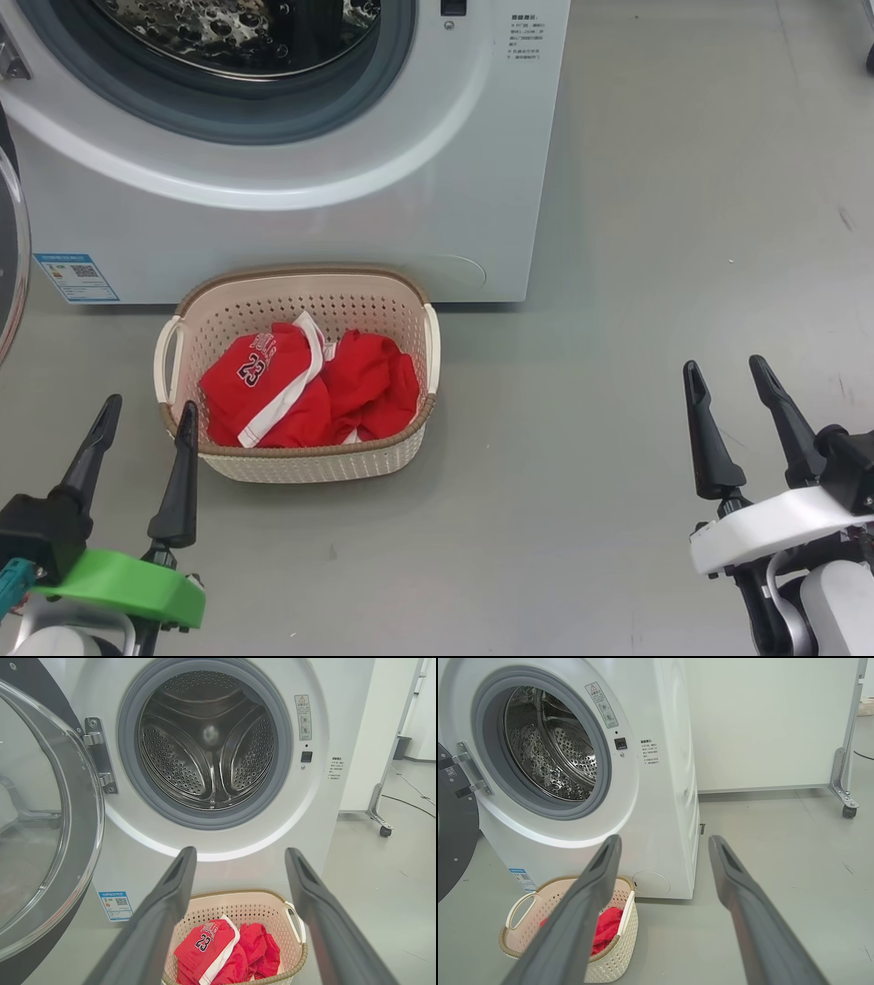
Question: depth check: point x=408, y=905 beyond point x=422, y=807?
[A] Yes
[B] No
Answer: B

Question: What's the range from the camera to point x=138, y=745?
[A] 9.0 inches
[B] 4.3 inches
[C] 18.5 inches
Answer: C

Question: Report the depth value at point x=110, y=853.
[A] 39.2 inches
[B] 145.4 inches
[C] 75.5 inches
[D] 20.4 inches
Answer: D

